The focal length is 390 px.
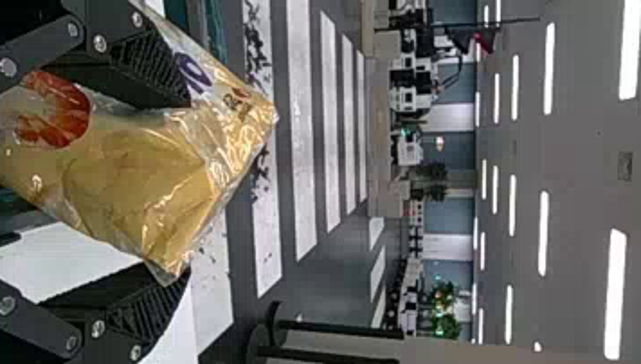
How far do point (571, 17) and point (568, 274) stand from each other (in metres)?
3.154

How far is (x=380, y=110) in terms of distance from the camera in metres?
7.132

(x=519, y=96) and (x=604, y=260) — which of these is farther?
(x=519, y=96)

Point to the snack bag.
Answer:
(134, 175)

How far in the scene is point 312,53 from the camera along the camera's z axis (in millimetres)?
3573

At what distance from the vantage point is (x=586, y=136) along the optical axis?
4.255m

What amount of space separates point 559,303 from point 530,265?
152.7cm

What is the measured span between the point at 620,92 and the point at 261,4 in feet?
10.405

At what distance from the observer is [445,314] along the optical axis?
9737 millimetres

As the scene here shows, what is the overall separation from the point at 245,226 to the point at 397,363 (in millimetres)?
1160

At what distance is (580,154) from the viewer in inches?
173.29

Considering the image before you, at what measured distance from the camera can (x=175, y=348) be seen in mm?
508

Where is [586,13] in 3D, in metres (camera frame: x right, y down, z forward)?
(2.940, -1.868, 4.282)

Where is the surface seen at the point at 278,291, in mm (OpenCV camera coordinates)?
(-304, 786, 2808)

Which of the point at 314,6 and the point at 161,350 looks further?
the point at 314,6

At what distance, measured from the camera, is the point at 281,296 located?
288.4 cm

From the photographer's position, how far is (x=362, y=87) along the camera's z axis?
6059mm

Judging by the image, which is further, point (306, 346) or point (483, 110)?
point (483, 110)
